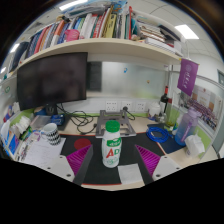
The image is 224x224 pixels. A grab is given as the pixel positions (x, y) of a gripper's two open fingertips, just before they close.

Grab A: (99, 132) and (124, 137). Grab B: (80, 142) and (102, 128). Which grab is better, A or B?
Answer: A

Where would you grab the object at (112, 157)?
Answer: [[100, 133], [123, 134]]

